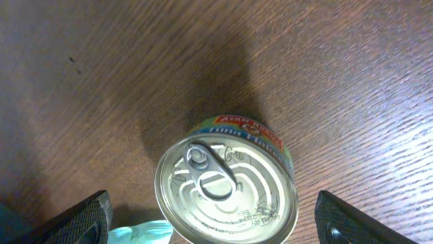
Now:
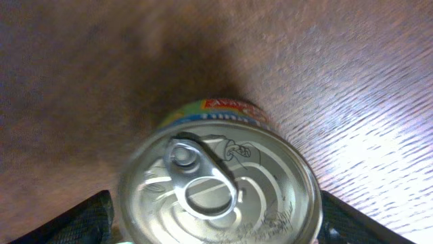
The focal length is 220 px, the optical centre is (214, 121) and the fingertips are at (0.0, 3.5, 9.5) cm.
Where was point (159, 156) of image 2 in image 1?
[182, 155]
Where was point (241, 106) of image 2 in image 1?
[243, 122]
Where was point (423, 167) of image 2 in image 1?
[421, 179]
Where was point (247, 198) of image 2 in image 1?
[244, 190]
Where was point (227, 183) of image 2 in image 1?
[228, 177]
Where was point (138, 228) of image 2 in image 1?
[169, 207]
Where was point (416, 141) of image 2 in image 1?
[409, 154]
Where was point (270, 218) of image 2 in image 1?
[262, 207]
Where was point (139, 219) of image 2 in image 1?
[170, 200]
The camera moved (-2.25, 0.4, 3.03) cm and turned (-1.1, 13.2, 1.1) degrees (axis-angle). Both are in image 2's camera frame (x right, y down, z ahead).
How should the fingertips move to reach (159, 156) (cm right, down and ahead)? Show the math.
In image 1: (182, 155)
Lens distortion: small
With the camera's turn undone = (182, 155) rotated by (1.1, -13.2, -1.1) degrees = (128, 154)
Disparity in x = 128 - 159 = -31 px
Pixels from centre = 128 - 214 = -86 px
Depth = (focal length * move right - pixels from centre * move ahead) / disparity = (220 * (-2.25) - (-86) * 3.03) / (-31) = (-495 - (-260.58)) / (-31) = -234.42 / (-31) = 7.6 cm
Right of the camera = (x - centre x) * depth / focal length = (159 - 214) * 7.6 / 220 = -1.9 cm
Down from the camera = (y - centre y) * depth / focal length = (156 - 121) * 7.6 / 220 = 1.2 cm
From the fingertips = (right, down, depth) - fingertips = (-1.9, 1.2, 7.6) - (0.0, 3.5, 9.5) = (-1.9, -2.3, -1.9) cm
Between the fingers? no
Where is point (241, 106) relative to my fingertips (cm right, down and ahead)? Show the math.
In image 1: (243, 122)
Lens distortion: small
With the camera's turn undone = (243, 122) rotated by (1.1, -13.2, -1.1) degrees = (192, 118)
Disparity in x = 192 - 241 = -49 px
Pixels from centre = 192 - 214 = -22 px
Depth = (focal length * move right - pixels from centre * move ahead) / disparity = (220 * (-2.25) - (-22) * 3.03) / (-49) = (-495 - (-66.66)) / (-49) = -428.34 / (-49) = 8.7 cm
Right of the camera = (x - centre x) * depth / focal length = (241 - 214) * 8.7 / 220 = 1.1 cm
Down from the camera = (y - centre y) * depth / focal length = (106 - 121) * 8.7 / 220 = -0.6 cm
From the fingertips = (right, down, depth) - fingertips = (1.1, -0.6, 8.7) - (0.0, 3.5, 9.5) = (1.1, -4.1, -0.8) cm
Between the fingers? no
